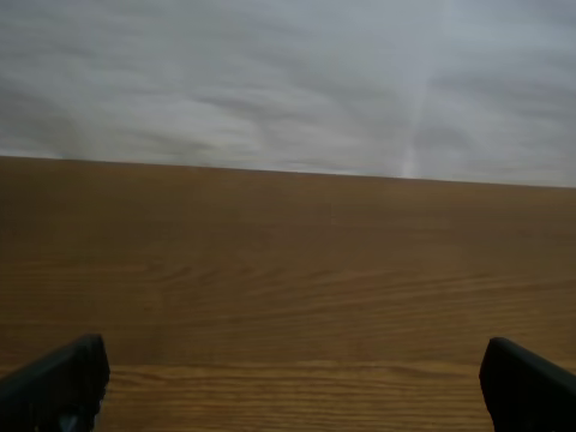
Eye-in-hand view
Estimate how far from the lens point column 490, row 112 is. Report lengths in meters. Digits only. 0.629
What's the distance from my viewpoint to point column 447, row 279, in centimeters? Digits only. 42.9
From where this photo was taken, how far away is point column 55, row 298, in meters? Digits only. 0.351
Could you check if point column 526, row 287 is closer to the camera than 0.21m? No.
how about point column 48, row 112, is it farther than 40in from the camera No.
